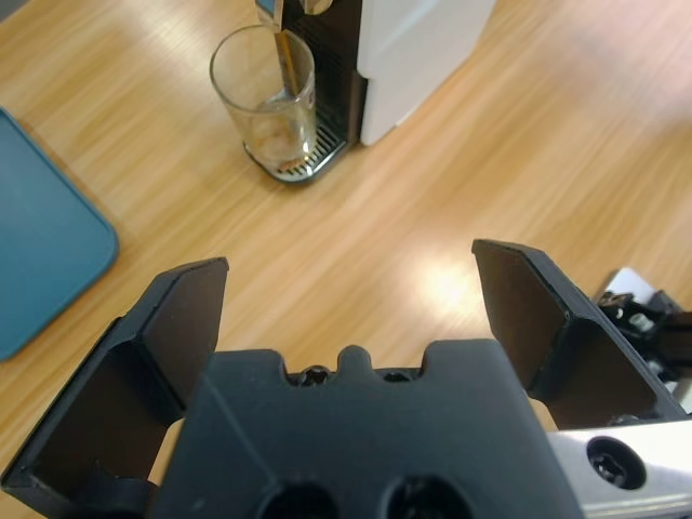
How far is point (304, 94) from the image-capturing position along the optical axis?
22.3 centimetres

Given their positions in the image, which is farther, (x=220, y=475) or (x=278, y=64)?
(x=278, y=64)

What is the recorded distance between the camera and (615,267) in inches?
12.91

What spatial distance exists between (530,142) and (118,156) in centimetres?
42.8

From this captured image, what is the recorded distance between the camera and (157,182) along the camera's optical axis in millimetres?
315

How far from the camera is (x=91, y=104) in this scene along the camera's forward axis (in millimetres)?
324

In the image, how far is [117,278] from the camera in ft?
0.977

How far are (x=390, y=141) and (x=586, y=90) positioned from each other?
0.242 meters

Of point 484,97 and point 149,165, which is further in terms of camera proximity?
point 484,97

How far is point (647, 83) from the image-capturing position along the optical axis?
0.372 m

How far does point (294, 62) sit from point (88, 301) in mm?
277

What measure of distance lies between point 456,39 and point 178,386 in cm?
35.5

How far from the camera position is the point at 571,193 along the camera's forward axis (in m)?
0.340

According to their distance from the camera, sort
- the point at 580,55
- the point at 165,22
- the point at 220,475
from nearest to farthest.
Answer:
the point at 220,475 → the point at 165,22 → the point at 580,55

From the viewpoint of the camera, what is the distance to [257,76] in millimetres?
262

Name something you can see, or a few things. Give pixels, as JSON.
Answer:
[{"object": "glass", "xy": [265, 96]}]

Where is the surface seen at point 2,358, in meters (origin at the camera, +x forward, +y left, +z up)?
(0.272, 0.309, -0.069)

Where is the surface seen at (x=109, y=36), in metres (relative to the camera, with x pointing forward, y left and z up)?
(0.339, 0.265, 0.266)
